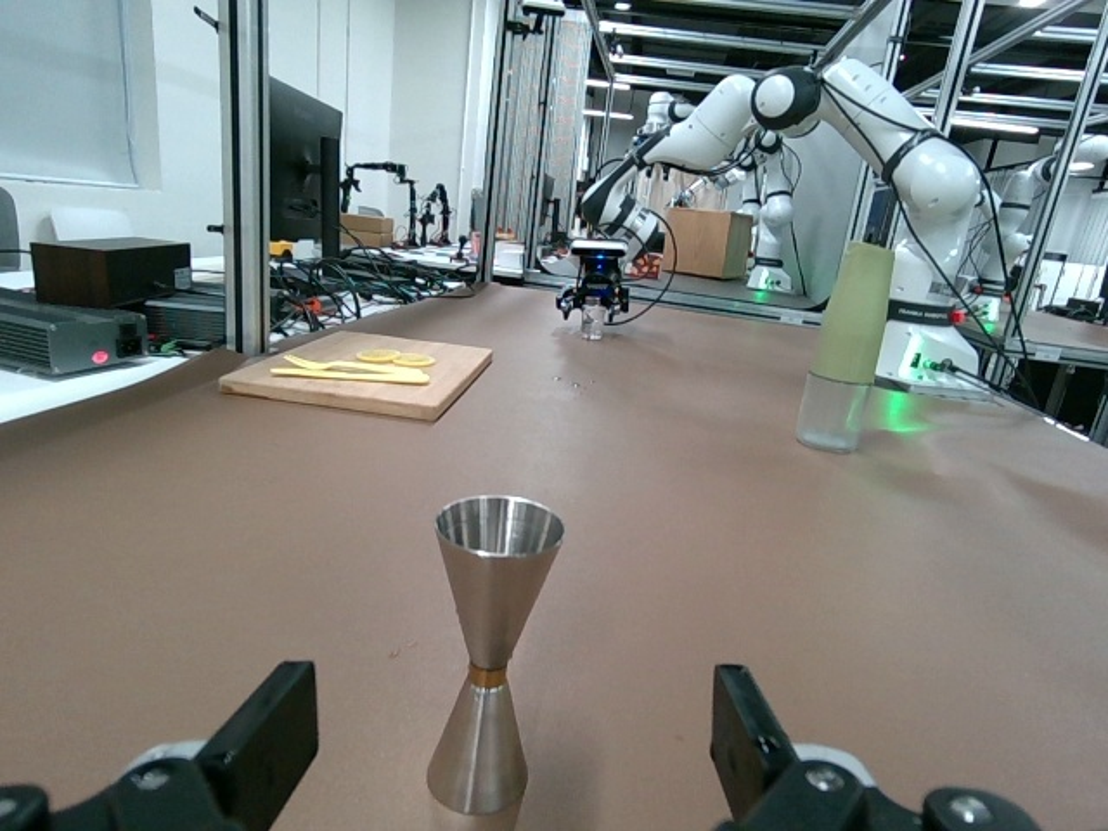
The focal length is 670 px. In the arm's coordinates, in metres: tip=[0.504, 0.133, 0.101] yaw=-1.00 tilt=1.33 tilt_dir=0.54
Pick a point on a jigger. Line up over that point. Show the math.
Jigger: pixel (468, 779)
Spot straight below the gripper: below the image
Offset right in the image ≈ -0.016 m
Offset up in the image ≈ 0.068 m
Image right, in the arm's axes = (cos(yaw), sin(yaw)) = (cos(-1.00), sin(-1.00)) = (0.540, -0.841)
Image up, in the arm's axes = (-sin(yaw), cos(yaw)) = (0.841, 0.540)
Move = offset right × image right + offset up × image up = -0.016 × (0.540, -0.841) + 0.068 × (0.841, 0.540) = (0.049, 0.050) m
Target = tip + move = (0.504, 0.133) + (0.049, 0.050) = (0.553, 0.183) m
Length of the move = √(0.049² + 0.050²) = 0.070 m
Lined up already (within 0.02 m)? 0.070 ≥ 0.02, so no
